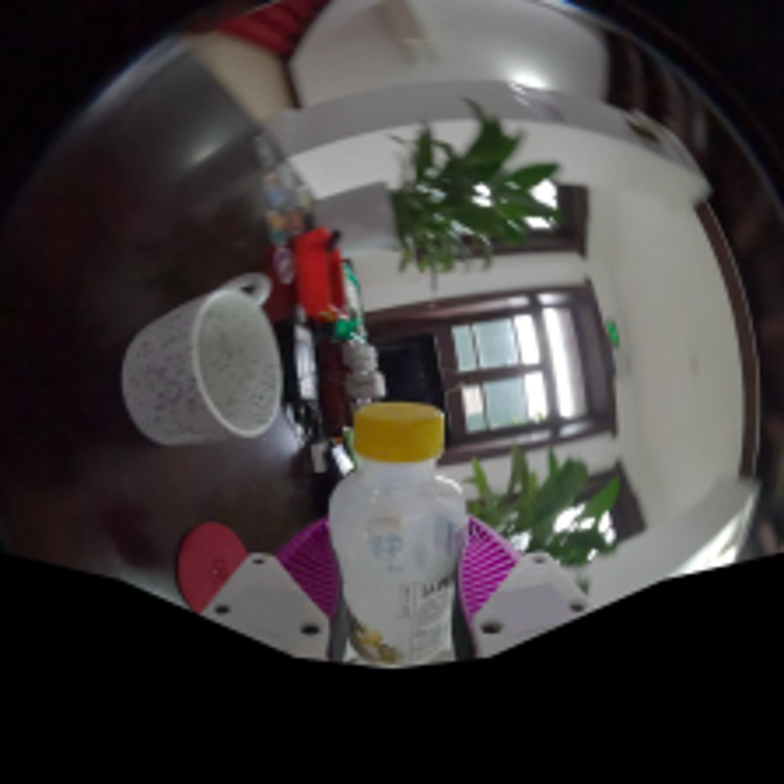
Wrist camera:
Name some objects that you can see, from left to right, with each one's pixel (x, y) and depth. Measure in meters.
1. white speckled mug: [208, 369]; 0.209 m
2. red round coaster: [211, 551]; 0.181 m
3. red container: [316, 264]; 0.421 m
4. black monitor: [411, 365]; 1.002 m
5. green potted plant: [449, 208]; 0.483 m
6. green potted plant: [526, 512]; 0.535 m

